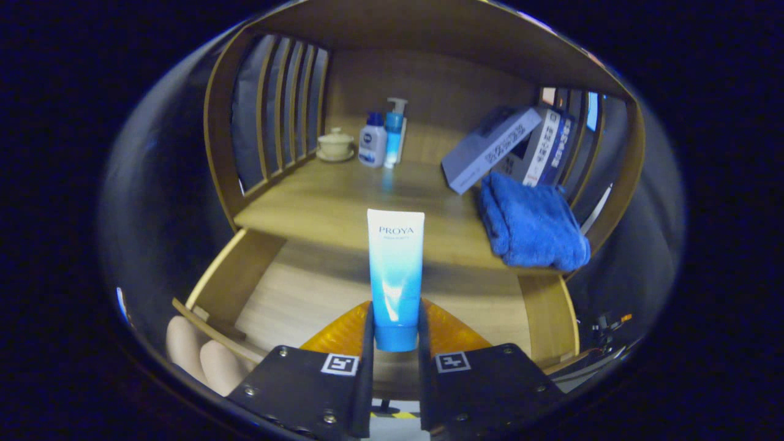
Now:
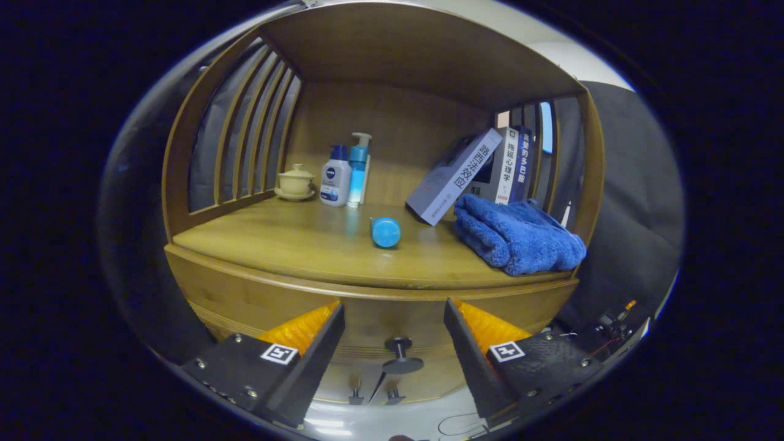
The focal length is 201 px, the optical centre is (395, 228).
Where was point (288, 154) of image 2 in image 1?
[327, 116]
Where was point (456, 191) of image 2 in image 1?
[485, 166]
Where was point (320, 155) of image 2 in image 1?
[358, 117]
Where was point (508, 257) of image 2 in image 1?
[506, 250]
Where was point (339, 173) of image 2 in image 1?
[375, 138]
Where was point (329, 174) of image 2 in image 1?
[366, 139]
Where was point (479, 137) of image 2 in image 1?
[517, 114]
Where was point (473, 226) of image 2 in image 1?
[489, 209]
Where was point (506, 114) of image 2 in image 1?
[551, 90]
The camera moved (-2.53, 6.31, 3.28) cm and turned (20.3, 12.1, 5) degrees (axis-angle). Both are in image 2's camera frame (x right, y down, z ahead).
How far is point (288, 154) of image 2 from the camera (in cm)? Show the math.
In image 1: (327, 116)
Lens distortion: too large to triangulate
Estimated depth: about 42.9 cm
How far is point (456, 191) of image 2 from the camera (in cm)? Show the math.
In image 1: (485, 166)
Lens distortion: too large to triangulate
Estimated depth: about 34.8 cm
